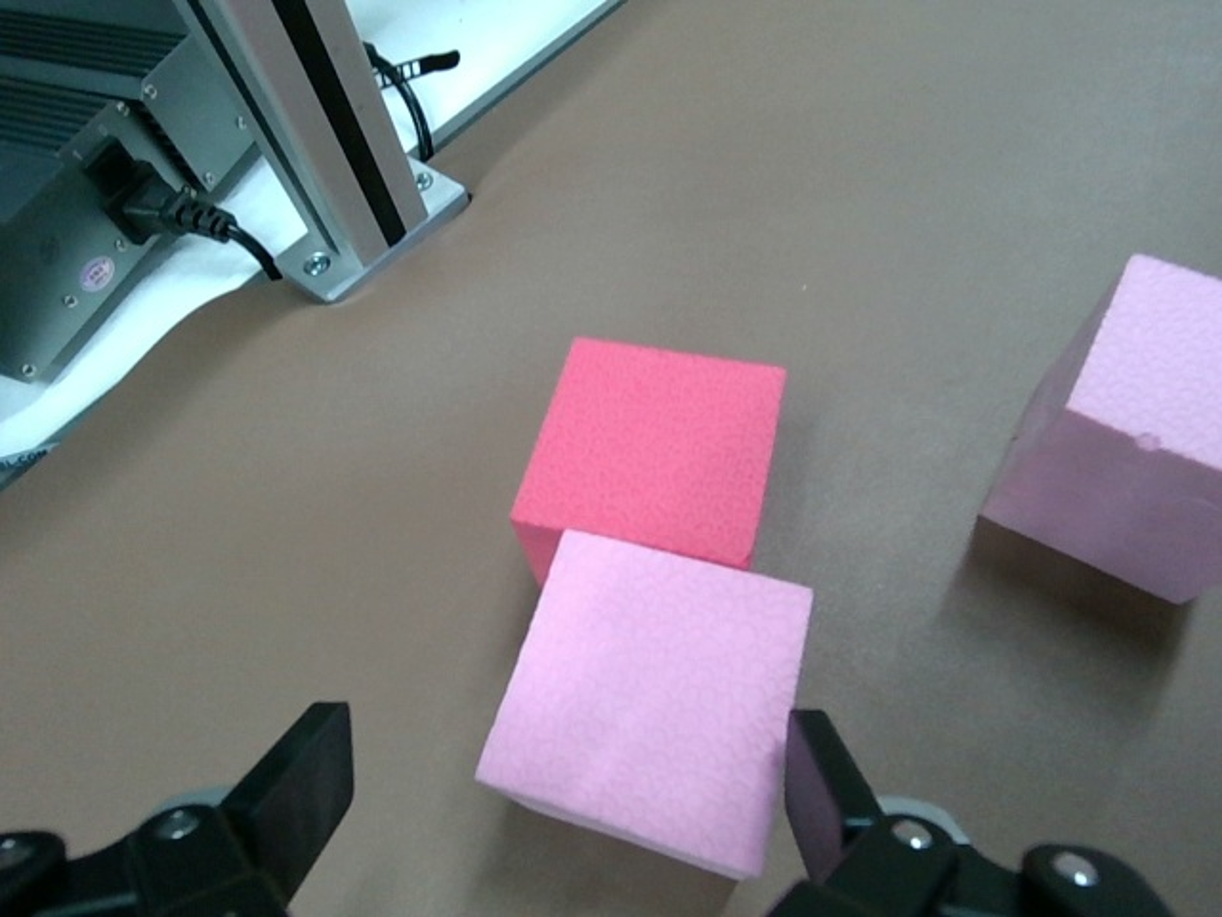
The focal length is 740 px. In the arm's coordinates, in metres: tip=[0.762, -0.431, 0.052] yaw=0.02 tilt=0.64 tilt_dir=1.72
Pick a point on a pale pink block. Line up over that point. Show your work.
Pale pink block: at (650, 726)
Spot straight below the gripper: (570, 747)
Offset right in the picture ≈ 0.019 m
Offset up in the picture ≈ 0.002 m
Picture right, in the arm's axes = (cos(yaw), sin(yaw)) = (cos(0.02), sin(0.02)) = (1.000, 0.020)
Picture up, in the arm's axes = (-sin(yaw), cos(yaw)) = (-0.020, 1.000)
Move = offset right × picture right + offset up × picture up = 0.019 × (1.000, 0.020) + 0.002 × (-0.020, 1.000) = (0.019, 0.002) m
New position = tip + move = (0.762, -0.431) + (0.019, 0.002) = (0.781, -0.429) m
Distance to move = √(0.019² + 0.002²) = 0.019 m
Already lined up (within 0.02 m)? 0.019 < 0.02, so yes
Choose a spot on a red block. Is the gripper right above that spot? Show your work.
Red block: at (661, 447)
Spot straight below the gripper: (570, 747)
Offset right in the picture ≈ 0.024 m
Offset up in the picture ≈ 0.072 m
Picture right, in the arm's axes = (cos(yaw), sin(yaw)) = (cos(0.02), sin(0.02)) = (1.000, 0.020)
Picture up, in the arm's axes = (-sin(yaw), cos(yaw)) = (-0.020, 1.000)
Move = offset right × picture right + offset up × picture up = 0.024 × (1.000, 0.020) + 0.072 × (-0.020, 1.000) = (0.023, 0.072) m
New position = tip + move = (0.762, -0.431) + (0.023, 0.072) = (0.785, -0.359) m
Distance to move = √(0.023² + 0.072²) = 0.076 m
Lined up (within 0.02 m)? 0.076 ≥ 0.02, so no
